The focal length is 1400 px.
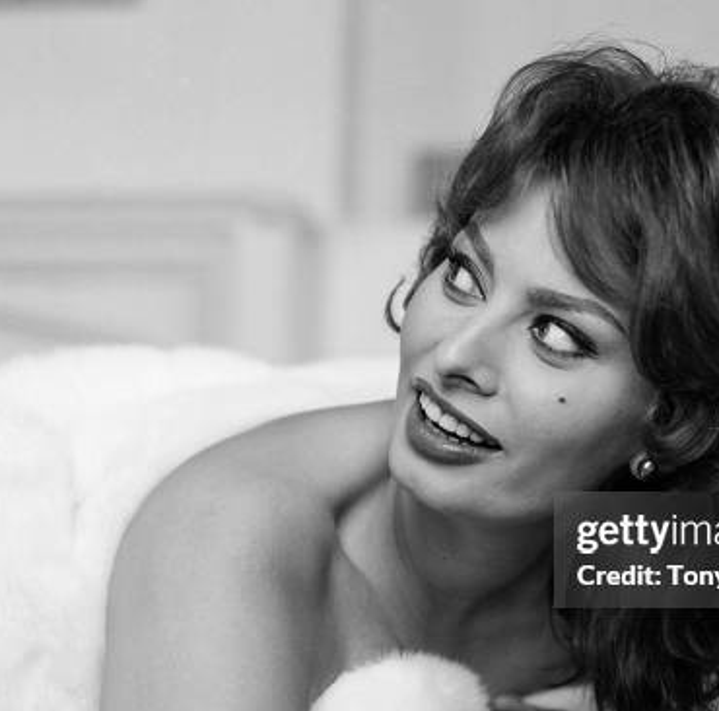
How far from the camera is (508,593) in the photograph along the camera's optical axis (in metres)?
0.93

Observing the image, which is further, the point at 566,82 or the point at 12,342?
the point at 12,342

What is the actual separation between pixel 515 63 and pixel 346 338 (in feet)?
2.17

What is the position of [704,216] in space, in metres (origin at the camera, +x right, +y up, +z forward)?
(0.18, 0.07, 0.71)

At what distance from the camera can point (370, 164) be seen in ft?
9.41

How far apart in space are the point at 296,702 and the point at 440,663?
125mm

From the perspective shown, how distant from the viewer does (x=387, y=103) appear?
287cm

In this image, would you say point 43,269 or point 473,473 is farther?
point 43,269

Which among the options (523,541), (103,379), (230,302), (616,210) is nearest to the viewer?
(616,210)

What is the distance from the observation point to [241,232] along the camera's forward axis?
102 inches

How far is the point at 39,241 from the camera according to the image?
8.77 ft

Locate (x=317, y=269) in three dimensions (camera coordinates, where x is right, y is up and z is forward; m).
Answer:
(-0.08, 0.17, 2.78)

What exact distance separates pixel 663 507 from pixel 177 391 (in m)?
0.45

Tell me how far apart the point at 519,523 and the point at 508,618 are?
0.17 m

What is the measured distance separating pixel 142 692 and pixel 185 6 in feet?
7.66

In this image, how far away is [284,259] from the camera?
263cm

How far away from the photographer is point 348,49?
2.81 metres

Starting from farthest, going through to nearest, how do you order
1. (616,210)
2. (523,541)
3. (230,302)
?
(230,302) → (523,541) → (616,210)

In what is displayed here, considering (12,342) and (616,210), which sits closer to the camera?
(616,210)

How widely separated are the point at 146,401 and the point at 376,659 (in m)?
0.28

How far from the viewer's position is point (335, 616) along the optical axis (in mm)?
825

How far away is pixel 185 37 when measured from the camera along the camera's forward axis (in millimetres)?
2830

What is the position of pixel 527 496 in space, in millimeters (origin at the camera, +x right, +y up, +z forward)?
(88, -74, 731)
